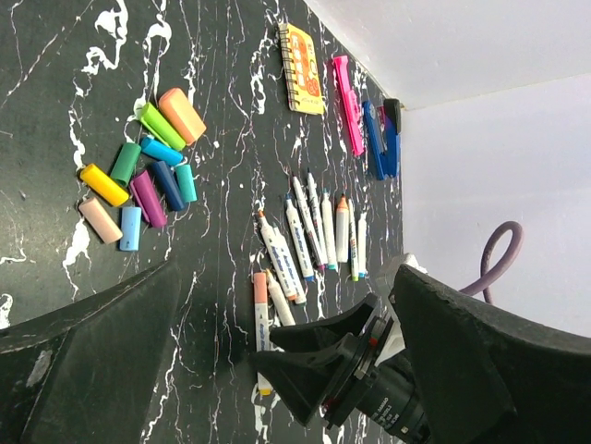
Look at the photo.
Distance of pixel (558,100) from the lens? approx. 74.1 centimeters
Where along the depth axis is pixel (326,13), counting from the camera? approx. 54.4 centimeters
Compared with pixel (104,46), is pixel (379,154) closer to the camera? no
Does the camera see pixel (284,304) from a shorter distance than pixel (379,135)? yes
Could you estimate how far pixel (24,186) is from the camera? approx. 20.3 centimeters
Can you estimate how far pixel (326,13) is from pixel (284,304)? approx. 43.7 centimeters
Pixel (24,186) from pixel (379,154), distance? approx. 59.9 centimeters
